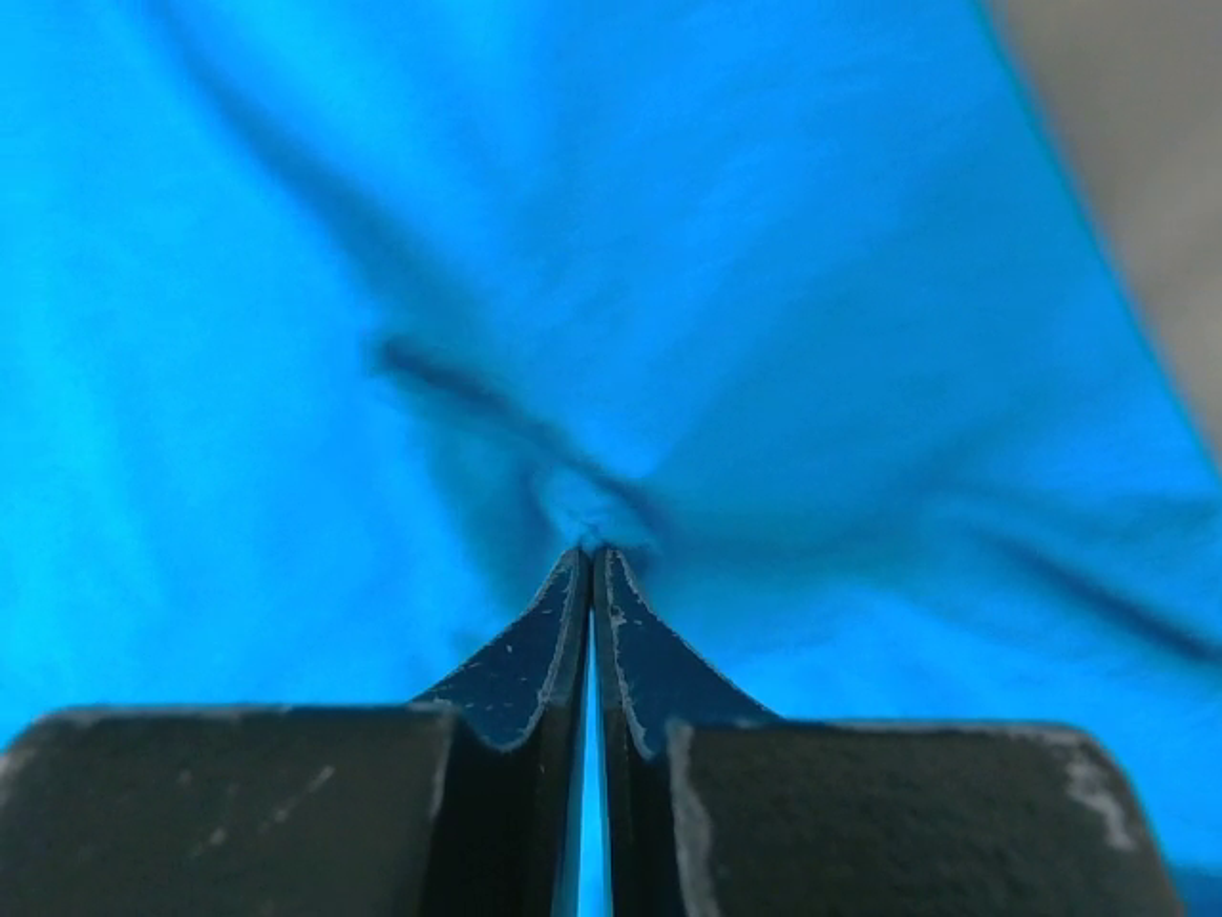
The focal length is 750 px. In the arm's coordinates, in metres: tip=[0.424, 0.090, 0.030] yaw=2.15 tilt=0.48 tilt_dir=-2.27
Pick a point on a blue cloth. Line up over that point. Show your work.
Blue cloth: at (396, 300)
Spot straight below the gripper: (602, 532)
Gap right in the image ~ -0.042 m
Gap up in the image ~ 0.048 m
Image right, in the arm's axes = (cos(yaw), sin(yaw)) = (cos(2.15), sin(2.15)) = (-0.547, 0.837)
Image up, in the arm's axes = (-sin(yaw), cos(yaw)) = (-0.837, -0.547)
Move = gap right * image right + gap up * image up = -0.042 * (-0.547, 0.837) + 0.048 * (-0.837, -0.547) = (-0.017, -0.061) m
Target = tip + move = (0.424, 0.090) + (-0.017, -0.061) = (0.407, 0.029) m
Distance to move = sqrt((-0.017)**2 + (-0.061)**2) = 0.063 m
Lined up before the move (within 0.02 m)? 0.063 >= 0.02, so no
